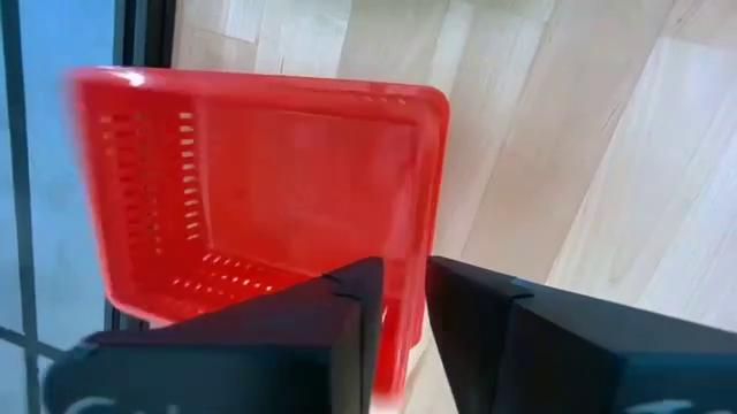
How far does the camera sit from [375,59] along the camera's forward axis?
0.624ft

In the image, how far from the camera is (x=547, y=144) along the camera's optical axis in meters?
0.186

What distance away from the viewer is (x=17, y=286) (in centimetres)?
148.7

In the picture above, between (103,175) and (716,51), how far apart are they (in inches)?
10.95

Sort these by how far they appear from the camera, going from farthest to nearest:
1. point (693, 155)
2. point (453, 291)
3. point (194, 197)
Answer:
1. point (194, 197)
2. point (693, 155)
3. point (453, 291)

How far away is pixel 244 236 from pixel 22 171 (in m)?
1.579

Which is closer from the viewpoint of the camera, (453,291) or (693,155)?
(453,291)

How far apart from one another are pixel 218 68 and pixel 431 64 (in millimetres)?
117

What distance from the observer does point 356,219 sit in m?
0.201

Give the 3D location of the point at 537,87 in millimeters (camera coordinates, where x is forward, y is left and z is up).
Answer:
(180, -80, 59)

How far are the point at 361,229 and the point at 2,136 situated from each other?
1655mm

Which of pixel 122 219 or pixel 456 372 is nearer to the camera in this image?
pixel 456 372

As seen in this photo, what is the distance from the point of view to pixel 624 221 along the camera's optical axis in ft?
0.618

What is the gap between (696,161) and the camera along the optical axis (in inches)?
6.89

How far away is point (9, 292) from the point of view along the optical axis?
1509 millimetres

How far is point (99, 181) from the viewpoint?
0.165 meters

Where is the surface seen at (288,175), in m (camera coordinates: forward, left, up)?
(0.203, 0.045, 0.019)

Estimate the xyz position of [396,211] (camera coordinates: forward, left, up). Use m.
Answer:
(0.197, -0.013, 0.000)

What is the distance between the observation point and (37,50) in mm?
1113

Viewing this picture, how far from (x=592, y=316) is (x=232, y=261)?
204mm

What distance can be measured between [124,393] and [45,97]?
154.2 cm

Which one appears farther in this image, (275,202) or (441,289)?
(275,202)

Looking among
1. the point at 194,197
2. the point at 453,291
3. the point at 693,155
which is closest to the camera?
the point at 453,291
